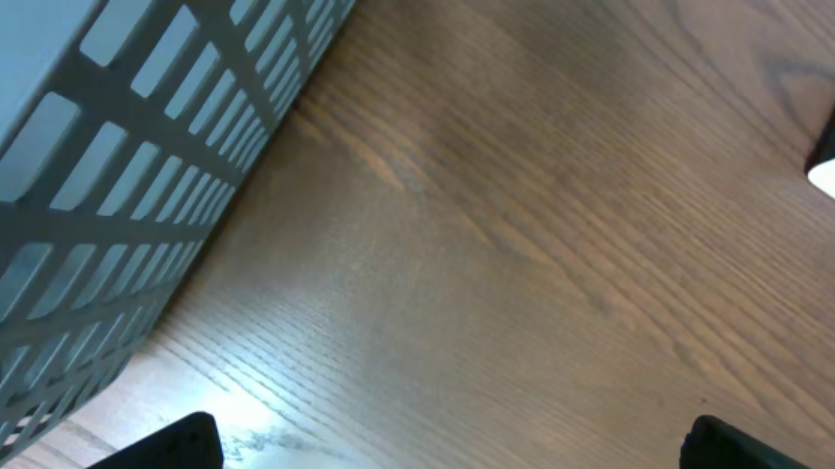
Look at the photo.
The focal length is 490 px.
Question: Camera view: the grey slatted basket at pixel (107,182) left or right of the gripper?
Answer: Should be left.

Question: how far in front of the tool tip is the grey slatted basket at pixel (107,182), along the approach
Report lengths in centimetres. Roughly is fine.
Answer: 7 centimetres more.

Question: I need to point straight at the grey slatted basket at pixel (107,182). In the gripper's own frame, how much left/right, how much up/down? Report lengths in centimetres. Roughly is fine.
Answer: You'd move 10 centimetres to the left and 3 centimetres up.

